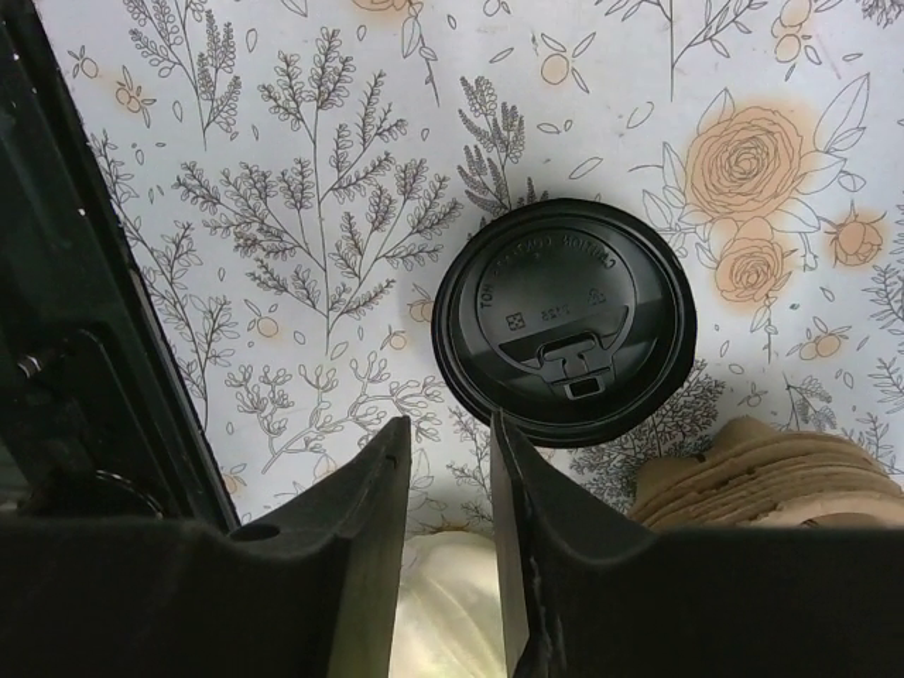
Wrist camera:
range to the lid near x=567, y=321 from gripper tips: 79 millimetres
